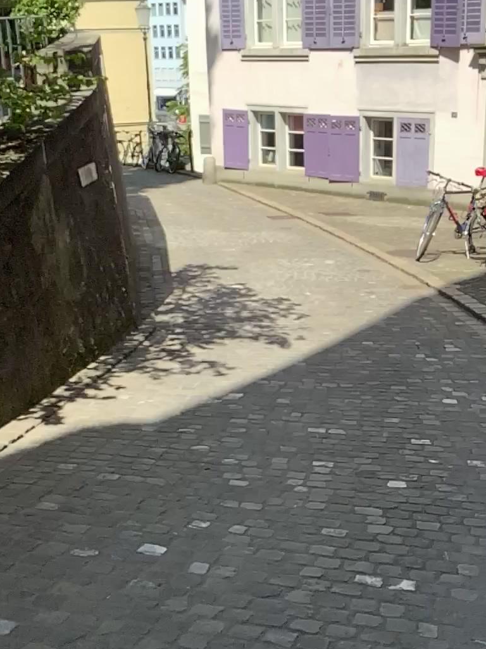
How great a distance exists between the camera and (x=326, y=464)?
4578 mm

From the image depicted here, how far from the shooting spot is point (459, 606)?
3.14 meters

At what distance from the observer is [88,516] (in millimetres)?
3837

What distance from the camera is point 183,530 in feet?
12.2

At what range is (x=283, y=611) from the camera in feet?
10.1

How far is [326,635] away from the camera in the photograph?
2921mm

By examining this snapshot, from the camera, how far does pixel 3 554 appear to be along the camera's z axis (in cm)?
344

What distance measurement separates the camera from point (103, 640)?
9.32 feet
